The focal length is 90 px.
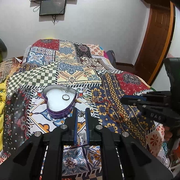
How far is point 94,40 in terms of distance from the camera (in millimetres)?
1415

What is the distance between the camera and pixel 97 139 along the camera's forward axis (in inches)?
2.64

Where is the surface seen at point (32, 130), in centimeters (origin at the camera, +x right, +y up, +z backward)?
(-14.0, -10.3, -16.0)

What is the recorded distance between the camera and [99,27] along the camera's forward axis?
1.241m

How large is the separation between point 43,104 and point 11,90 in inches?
7.49

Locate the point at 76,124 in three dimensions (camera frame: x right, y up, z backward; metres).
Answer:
(-0.014, -0.037, -0.084)

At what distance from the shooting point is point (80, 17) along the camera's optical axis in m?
1.014

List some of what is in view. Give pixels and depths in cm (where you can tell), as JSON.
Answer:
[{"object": "small silver pendant", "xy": [81, 113], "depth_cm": 23.5}, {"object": "silver ring", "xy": [66, 97]}, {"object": "purple heart-shaped tin", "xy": [59, 102], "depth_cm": 21.8}, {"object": "patchwork quilt", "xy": [79, 72], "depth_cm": 33.9}]

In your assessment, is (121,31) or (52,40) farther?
(121,31)

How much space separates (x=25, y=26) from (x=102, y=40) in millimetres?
1427

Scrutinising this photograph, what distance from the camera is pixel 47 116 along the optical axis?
198 mm

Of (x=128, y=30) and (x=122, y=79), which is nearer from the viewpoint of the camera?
(x=122, y=79)

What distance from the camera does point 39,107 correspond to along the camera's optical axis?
0.209 m

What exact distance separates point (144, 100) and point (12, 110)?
1.184 feet

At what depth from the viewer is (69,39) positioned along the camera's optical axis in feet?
4.129

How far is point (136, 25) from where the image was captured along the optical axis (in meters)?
1.310

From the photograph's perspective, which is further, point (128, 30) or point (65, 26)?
point (128, 30)

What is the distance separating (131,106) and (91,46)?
0.722 meters
